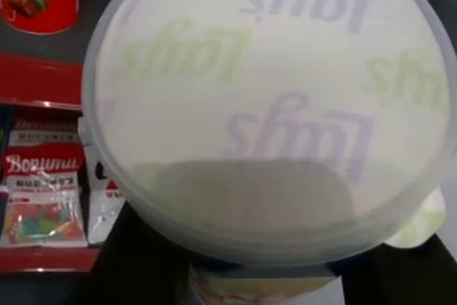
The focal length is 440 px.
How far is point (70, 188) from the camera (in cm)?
71.5
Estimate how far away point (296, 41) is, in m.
0.078
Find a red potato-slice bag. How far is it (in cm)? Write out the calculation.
Position in the image: (43, 219)
Edges: (43, 145), (43, 245)
Size in the image = 245 - 145 = 100 px
Physical size ≈ 16.5 cm
Distance from the camera = focal length * physical size / size in the image = 440 * 16.5 / 100 = 72.6 cm
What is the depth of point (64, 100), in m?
0.370
